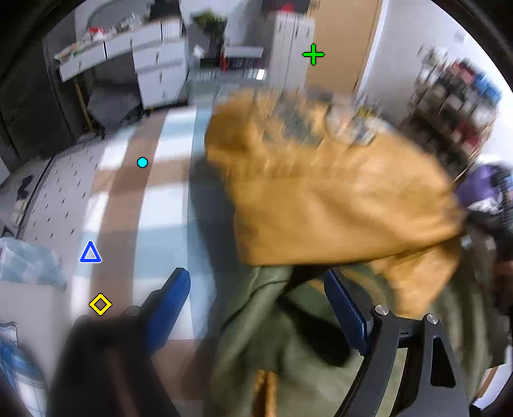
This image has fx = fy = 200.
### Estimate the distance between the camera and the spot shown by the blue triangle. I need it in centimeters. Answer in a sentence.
Along the camera's viewing axis, the spot shown by the blue triangle is 17cm out.

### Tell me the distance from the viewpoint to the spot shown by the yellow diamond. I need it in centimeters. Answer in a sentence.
The z-distance from the camera to the spot shown by the yellow diamond is 14cm.

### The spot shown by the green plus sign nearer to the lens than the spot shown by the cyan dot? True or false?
False.

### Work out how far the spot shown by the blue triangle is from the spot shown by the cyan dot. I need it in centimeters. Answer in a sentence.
Taking depth into account, the spot shown by the blue triangle and the spot shown by the cyan dot are 15cm apart.

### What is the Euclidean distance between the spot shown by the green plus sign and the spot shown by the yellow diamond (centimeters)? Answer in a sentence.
Measured in 3D, the distance from the spot shown by the green plus sign to the spot shown by the yellow diamond is 203cm.

